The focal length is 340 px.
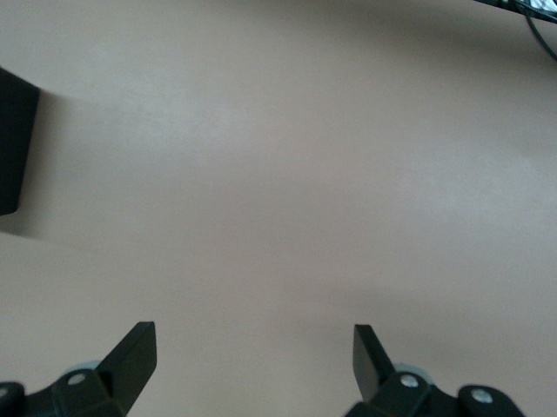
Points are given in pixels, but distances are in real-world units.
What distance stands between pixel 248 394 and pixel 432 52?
0.688 meters

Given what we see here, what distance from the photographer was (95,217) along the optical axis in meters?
0.587

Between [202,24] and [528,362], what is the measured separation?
0.837 m

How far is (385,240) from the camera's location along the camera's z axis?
594mm

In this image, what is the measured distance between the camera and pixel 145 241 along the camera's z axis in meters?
0.590

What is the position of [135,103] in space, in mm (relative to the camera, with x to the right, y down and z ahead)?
(-249, -182, 574)

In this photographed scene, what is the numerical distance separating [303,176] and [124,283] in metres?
0.370

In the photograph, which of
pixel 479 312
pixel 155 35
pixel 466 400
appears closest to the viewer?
pixel 466 400

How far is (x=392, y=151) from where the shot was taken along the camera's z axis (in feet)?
1.915

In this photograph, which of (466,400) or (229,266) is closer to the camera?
(466,400)

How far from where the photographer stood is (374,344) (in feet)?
0.416

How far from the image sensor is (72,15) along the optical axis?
1.845ft

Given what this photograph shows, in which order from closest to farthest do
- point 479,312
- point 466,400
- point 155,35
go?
point 466,400 → point 155,35 → point 479,312

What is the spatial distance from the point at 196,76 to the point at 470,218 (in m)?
0.539

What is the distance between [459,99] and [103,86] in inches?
24.12

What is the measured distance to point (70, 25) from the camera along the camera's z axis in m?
0.563

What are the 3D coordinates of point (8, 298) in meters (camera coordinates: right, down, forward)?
(-0.486, 0.158, 0.595)

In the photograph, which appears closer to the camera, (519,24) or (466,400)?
(466,400)

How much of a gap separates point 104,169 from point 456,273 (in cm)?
64.8

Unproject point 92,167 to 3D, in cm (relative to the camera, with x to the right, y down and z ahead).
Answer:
(-32.6, -7.4, 58.0)

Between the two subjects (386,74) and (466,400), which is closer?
(466,400)

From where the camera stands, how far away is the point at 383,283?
0.600 meters

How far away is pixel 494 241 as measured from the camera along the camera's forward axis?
596 millimetres
